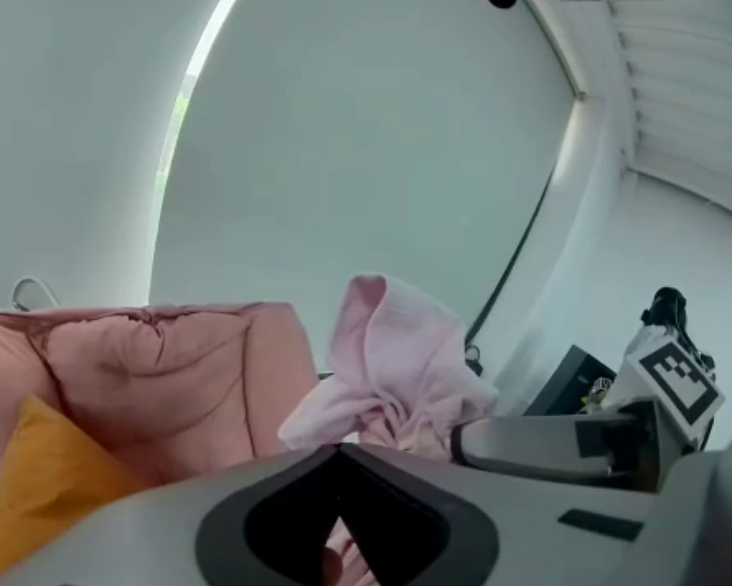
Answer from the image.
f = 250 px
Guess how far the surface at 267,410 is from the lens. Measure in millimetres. 465 millimetres
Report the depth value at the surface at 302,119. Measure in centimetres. 58 centimetres
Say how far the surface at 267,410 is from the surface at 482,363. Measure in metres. 1.57 metres
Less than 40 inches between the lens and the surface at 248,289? yes
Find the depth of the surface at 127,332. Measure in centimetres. 29 centimetres
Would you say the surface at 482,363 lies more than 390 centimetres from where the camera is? no
